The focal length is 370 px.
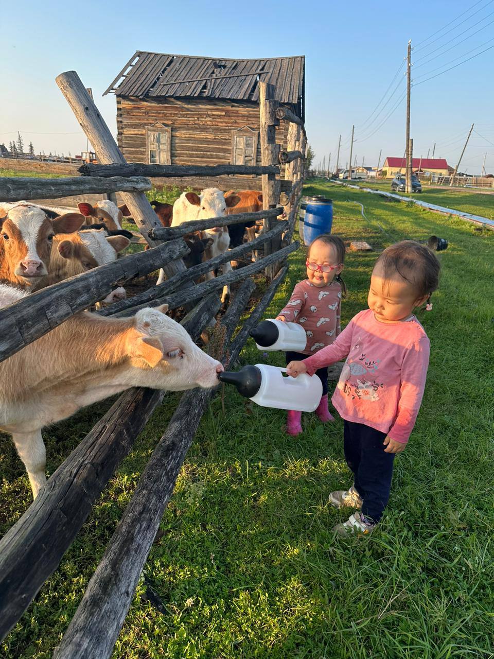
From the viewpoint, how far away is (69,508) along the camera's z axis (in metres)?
1.58

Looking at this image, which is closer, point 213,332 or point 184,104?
point 213,332

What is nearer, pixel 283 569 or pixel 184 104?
pixel 283 569

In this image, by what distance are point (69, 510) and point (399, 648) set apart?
159cm

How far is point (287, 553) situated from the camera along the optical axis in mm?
2195

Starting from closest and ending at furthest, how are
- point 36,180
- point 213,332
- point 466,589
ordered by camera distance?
point 466,589 < point 36,180 < point 213,332

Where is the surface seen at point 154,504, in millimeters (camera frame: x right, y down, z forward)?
(-464, 878, 1869)

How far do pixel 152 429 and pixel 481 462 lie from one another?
2637 millimetres

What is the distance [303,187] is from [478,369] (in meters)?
26.7

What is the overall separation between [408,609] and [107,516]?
72.1 inches

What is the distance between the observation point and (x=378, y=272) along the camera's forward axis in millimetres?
2000

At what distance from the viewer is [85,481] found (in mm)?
1706

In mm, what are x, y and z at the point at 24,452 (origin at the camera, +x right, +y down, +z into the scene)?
(-1475, 819, 2471)

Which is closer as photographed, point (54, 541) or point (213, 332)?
point (54, 541)

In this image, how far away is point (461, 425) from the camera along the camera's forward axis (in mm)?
3307

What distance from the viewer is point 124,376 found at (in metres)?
2.24

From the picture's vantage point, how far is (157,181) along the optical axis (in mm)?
15109

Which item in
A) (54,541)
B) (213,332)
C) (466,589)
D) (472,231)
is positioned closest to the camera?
(54,541)

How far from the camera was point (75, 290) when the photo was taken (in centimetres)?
200

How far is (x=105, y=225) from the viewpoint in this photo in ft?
18.7

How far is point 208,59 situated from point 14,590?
23.7 m

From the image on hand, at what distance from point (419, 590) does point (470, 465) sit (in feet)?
4.06

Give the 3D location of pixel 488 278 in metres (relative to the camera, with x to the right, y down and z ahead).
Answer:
(4.71, -0.99, 7.25)
